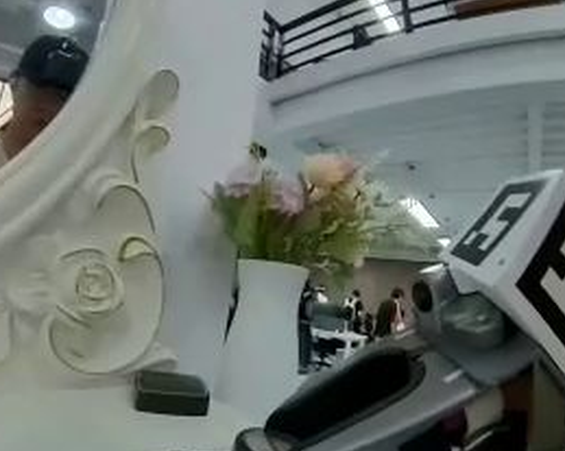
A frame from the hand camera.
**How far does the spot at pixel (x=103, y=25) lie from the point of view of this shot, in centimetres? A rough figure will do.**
28 centimetres

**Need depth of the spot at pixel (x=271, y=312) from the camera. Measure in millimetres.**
335 millimetres

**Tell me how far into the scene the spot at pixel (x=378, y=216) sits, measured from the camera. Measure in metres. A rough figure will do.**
0.39 metres

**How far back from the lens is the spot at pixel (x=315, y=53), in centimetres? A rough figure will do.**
339 centimetres

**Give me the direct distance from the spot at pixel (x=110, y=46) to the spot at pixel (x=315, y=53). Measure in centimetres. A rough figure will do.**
354 centimetres

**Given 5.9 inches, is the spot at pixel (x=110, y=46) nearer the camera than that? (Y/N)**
N

